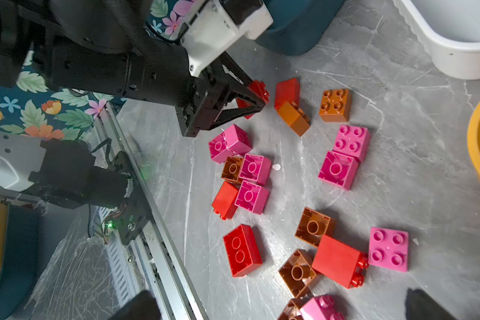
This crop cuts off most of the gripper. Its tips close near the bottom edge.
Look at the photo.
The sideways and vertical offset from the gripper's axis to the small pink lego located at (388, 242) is 9.9 cm right and 7.4 cm down.
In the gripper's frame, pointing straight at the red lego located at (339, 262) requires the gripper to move down.
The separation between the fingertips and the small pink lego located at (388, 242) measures 16.6 cm.
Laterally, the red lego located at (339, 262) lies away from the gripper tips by 5.6 cm right.
